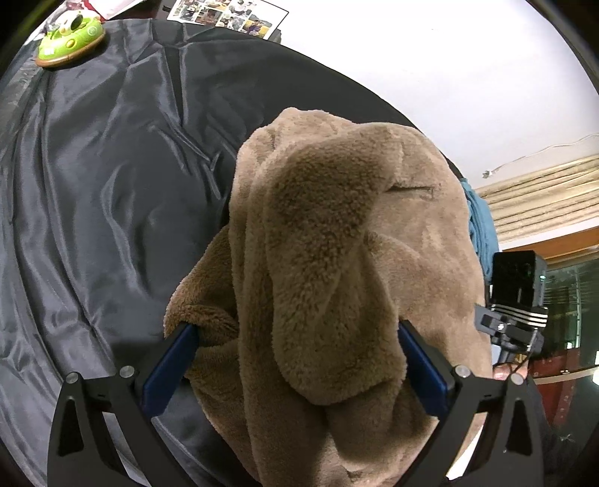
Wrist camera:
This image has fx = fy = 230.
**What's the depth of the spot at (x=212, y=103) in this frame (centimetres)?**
20.9 cm

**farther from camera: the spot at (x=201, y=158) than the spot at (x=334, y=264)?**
yes

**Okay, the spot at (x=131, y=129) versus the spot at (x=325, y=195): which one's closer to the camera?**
the spot at (x=325, y=195)

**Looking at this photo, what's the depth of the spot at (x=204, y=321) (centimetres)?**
10.5 cm

